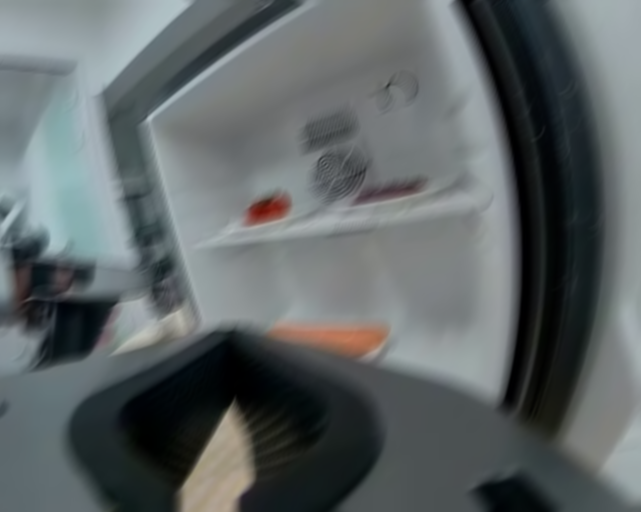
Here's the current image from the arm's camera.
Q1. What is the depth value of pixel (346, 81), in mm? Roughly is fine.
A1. 311

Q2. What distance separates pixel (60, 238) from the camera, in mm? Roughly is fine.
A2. 1433

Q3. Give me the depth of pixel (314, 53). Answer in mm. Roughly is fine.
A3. 212

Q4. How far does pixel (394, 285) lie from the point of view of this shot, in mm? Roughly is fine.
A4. 416

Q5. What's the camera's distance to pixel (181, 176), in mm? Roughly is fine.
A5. 297

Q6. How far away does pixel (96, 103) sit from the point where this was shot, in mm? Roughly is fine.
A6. 1033

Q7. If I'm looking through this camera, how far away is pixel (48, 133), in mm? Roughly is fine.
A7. 1110

